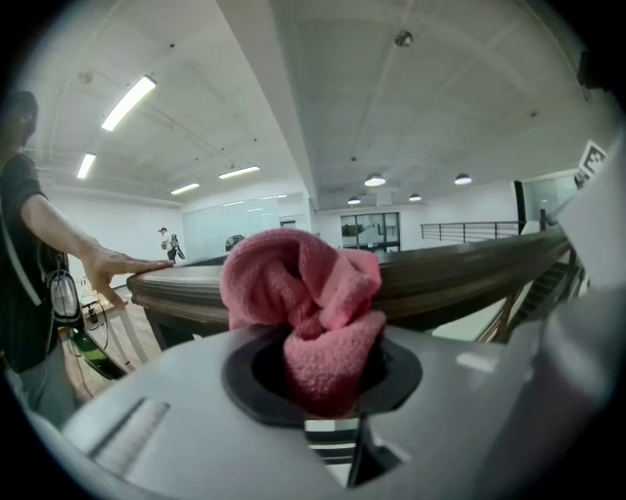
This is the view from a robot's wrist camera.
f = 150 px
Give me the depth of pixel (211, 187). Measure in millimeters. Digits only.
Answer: 4698
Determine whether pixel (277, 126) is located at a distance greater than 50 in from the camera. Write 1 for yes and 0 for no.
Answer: 1
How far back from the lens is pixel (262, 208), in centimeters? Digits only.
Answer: 464.7
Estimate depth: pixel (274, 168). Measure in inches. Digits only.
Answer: 183.4
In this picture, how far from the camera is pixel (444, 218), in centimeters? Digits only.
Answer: 536.8
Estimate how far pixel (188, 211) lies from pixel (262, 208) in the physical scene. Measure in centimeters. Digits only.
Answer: 335.4
